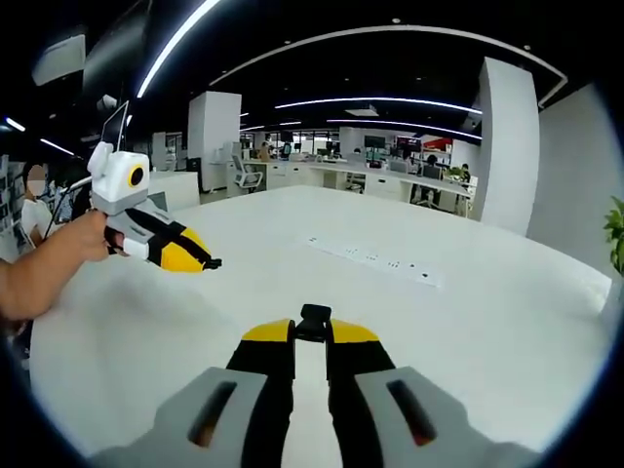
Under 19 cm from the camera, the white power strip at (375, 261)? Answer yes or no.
no

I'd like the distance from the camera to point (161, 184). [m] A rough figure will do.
~1.58 m

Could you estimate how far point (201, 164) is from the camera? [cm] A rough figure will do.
~419 cm

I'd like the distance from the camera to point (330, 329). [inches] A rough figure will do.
~4 in

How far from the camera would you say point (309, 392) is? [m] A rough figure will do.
~0.14 m

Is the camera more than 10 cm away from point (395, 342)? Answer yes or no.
yes

